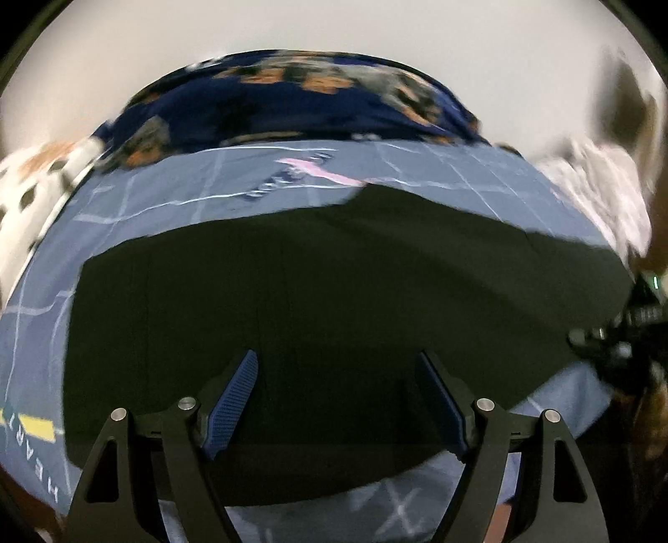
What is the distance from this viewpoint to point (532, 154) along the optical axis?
719 mm

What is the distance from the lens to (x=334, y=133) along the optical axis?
0.371 m

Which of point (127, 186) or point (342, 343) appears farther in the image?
point (127, 186)

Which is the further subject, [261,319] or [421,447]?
[261,319]

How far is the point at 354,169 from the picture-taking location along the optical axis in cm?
31.0

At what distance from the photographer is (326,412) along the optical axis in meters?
0.115

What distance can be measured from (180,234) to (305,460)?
0.167 meters

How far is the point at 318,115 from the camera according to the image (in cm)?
34.2

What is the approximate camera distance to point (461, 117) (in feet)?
1.431

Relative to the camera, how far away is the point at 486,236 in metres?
0.232

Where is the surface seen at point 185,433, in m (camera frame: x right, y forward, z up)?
(-0.043, 0.055, -0.043)

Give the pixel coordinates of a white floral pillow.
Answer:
[29,196]

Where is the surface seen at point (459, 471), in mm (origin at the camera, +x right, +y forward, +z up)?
(72, 104, -108)

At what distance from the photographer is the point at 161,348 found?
0.118 meters

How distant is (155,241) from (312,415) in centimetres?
16.1

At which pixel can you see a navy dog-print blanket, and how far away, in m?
(292,96), 0.318 m

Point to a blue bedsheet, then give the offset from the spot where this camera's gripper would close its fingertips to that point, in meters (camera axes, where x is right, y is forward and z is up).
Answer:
[175, 188], offset (-0.193, 0.124, 0.149)

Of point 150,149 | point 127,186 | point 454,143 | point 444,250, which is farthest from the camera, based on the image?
point 454,143

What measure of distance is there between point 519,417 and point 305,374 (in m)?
0.102

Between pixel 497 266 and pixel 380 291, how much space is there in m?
0.129
